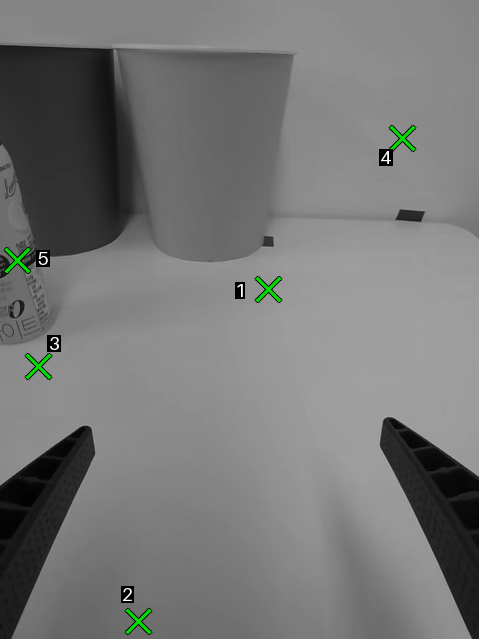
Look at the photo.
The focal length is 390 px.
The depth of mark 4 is 584 mm.
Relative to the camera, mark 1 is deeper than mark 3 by 122 mm.
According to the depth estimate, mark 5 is 316 mm from the camera.
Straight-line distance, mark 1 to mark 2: 332 mm.
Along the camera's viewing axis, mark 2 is 181 mm out.
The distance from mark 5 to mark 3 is 89 mm.
